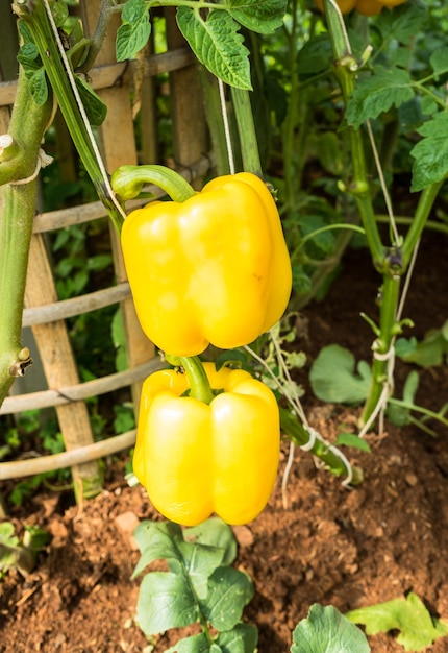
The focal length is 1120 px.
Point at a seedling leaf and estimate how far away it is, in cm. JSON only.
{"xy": [327, 633], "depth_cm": 68.2}
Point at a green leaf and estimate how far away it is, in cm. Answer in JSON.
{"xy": [217, 45], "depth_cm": 56.4}
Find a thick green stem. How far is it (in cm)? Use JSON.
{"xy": [383, 343], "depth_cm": 82.6}
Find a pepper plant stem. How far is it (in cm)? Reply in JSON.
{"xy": [246, 131], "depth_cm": 61.8}
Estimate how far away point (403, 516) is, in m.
0.85
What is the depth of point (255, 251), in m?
0.56
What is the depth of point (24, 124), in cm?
58.8
